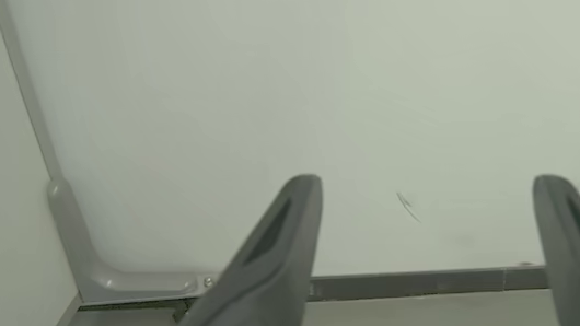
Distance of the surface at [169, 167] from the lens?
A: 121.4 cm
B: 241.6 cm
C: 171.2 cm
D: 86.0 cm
D: 86.0 cm

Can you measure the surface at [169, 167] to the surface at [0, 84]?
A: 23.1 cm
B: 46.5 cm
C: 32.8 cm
A: 23.1 cm

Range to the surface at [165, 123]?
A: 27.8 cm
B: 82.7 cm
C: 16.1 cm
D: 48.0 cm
B: 82.7 cm

